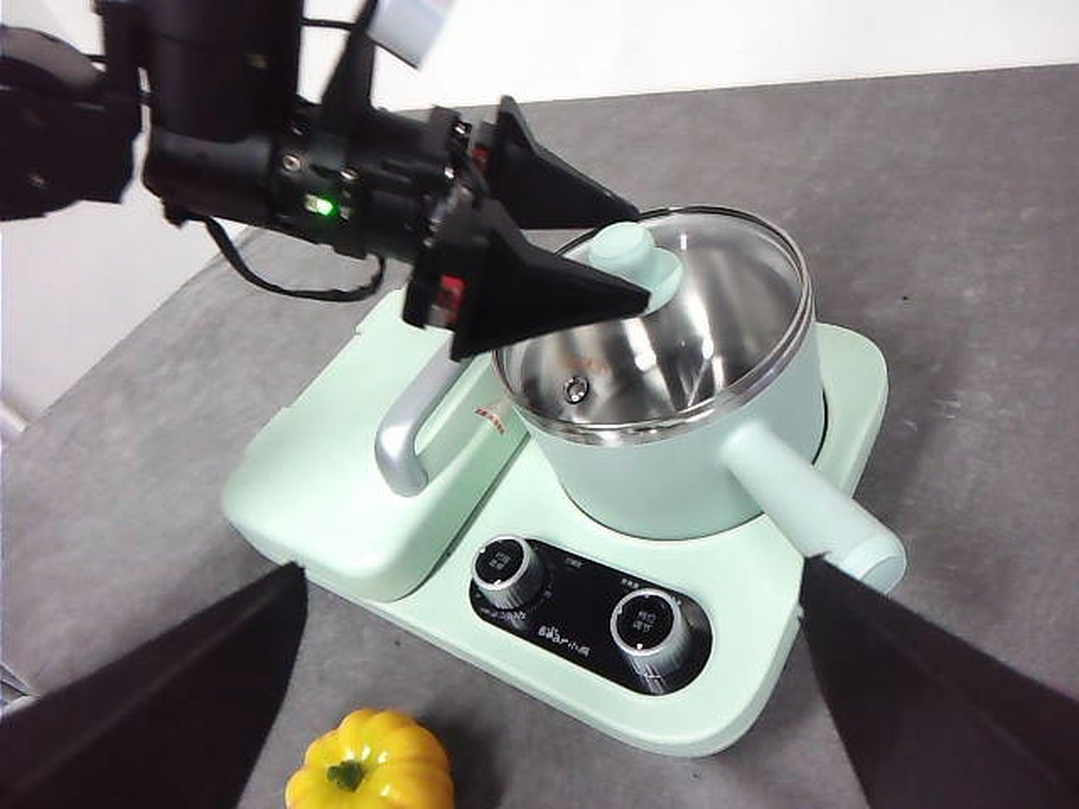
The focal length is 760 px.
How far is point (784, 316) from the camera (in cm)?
34.6
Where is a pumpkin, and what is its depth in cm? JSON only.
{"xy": [371, 762], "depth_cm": 36.8}
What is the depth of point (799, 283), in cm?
34.3
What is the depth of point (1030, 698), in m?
0.079
